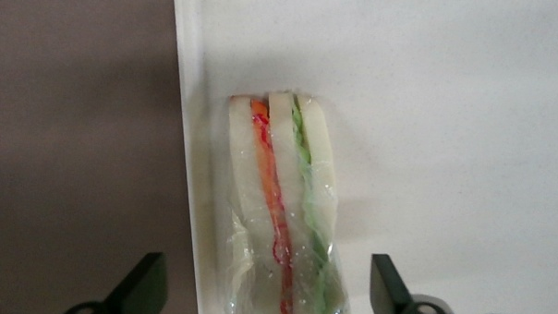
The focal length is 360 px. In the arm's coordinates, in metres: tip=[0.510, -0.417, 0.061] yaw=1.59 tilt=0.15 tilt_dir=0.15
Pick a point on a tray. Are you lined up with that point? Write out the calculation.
Tray: at (436, 34)
Where the gripper would land: (271, 259)
Error right in the picture ≈ 0.088 m
Error up in the picture ≈ 0.097 m
Picture right, in the arm's axes = (cos(yaw), sin(yaw)) = (cos(1.59), sin(1.59)) = (-0.019, 1.000)
Picture up, in the arm's axes = (-sin(yaw), cos(yaw)) = (-1.000, -0.019)
Move = error right × picture right + error up × picture up = 0.088 × (-0.019, 1.000) + 0.097 × (-1.000, -0.019) = (-0.099, 0.086) m
Goal = tip + move = (0.510, -0.417) + (-0.099, 0.086) = (0.411, -0.331) m
Distance to move = √((-0.099)² + 0.086²) = 0.131 m
Lined up (within 0.02 m)? 0.131 ≥ 0.02, so no
